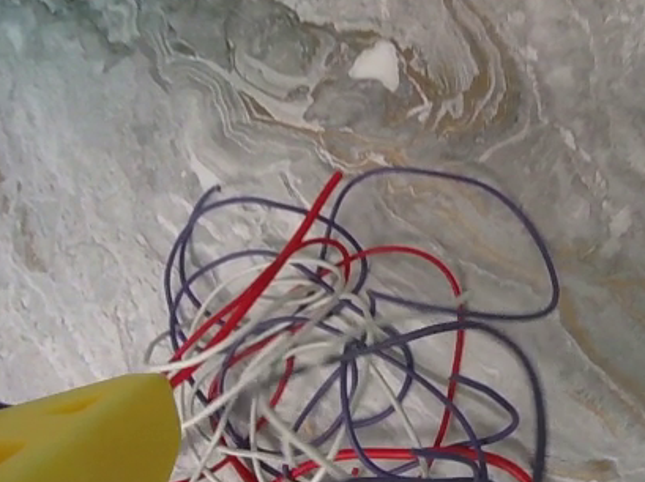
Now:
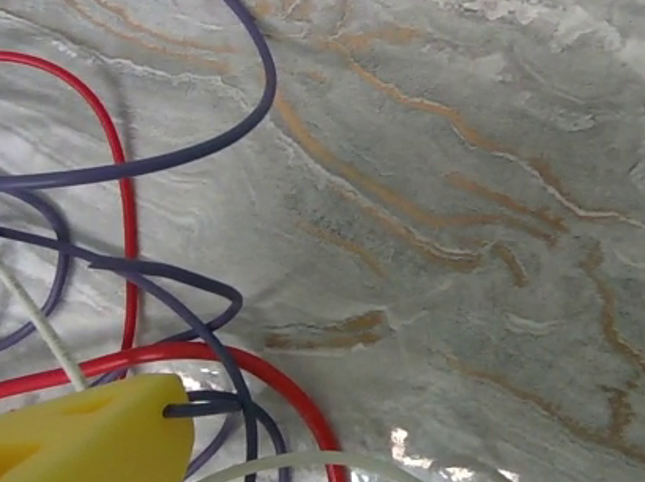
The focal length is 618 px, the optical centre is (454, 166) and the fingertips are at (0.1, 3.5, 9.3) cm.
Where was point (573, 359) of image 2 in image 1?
out of view
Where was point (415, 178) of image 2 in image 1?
out of view
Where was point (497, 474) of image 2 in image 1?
out of view
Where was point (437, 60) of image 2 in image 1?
out of view
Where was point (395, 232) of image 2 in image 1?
[630, 410]
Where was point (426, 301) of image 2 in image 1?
out of view
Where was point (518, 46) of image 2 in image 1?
out of view
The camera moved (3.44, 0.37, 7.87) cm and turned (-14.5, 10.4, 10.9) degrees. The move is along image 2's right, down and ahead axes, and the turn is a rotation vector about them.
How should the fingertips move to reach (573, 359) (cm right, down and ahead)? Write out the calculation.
Same point in image 1: out of view, so can't triangulate
Depth ≈ 10.4 cm
Right of the camera = (x − centre x) × depth ÷ focal length = (573 − 454) × 10.4 ÷ 618 = 2.0 cm
Down from the camera = (y − centre y) × depth ÷ focal length = (359 − 166) × 10.4 ÷ 618 = 3.2 cm
From the fingertips = (right, down, depth) − fingertips = (2.0, 3.2, 10.4) − (0.1, 3.5, 9.3) = (1.9, -0.3, 1.1) cm
Between the fingers? maybe
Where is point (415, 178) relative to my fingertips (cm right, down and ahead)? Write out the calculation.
Same point in image 1: out of view, so can't triangulate
Depth ≈ 10.9 cm
Right of the camera = (x − centre x) × depth ÷ focal length = (415 − 454) × 10.9 ÷ 618 = -0.7 cm
Down from the camera = (y − centre y) × depth ÷ focal length = (178 − 166) × 10.9 ÷ 618 = 0.2 cm
From the fingertips = (right, down, depth) − fingertips = (-0.7, 0.2, 10.9) − (0.1, 3.5, 9.3) = (-0.8, -3.3, 1.6) cm
Between the fingers? no
